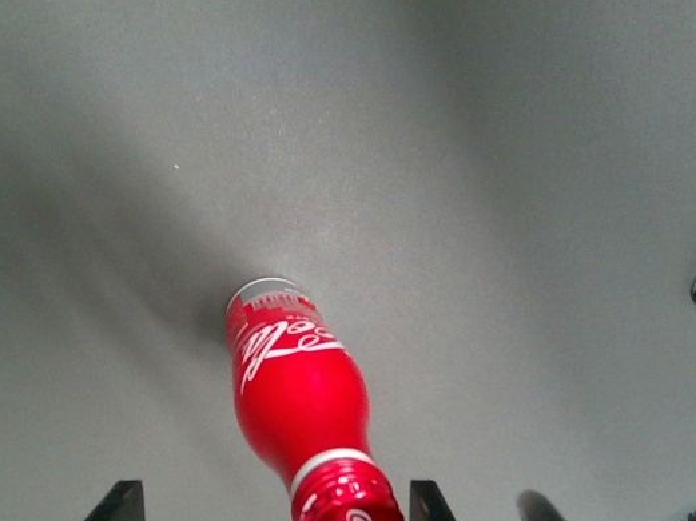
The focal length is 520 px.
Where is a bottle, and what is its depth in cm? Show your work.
Location: (301, 393)
Edges: (253, 450), (367, 407)
Apparent span = sqrt((367 - 253)**2 + (450 - 407)**2) = 122 px
Physical span ~ 4.1 cm
Distance from the camera = focal length * physical span / apparent span = 520 * 4.1 / 122 = 17.5 cm
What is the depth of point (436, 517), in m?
0.118
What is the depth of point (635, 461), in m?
0.400
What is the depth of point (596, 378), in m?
0.363
